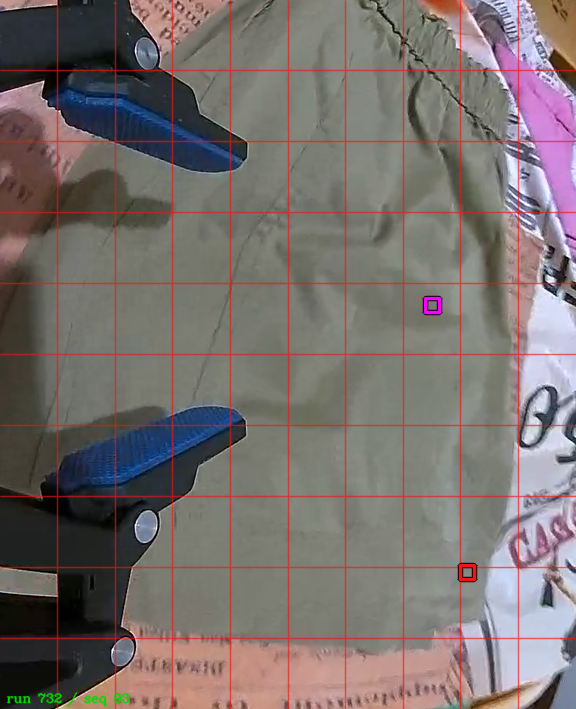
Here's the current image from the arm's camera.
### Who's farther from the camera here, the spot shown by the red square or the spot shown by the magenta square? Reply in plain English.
The farther one is the spot shown by the red square.

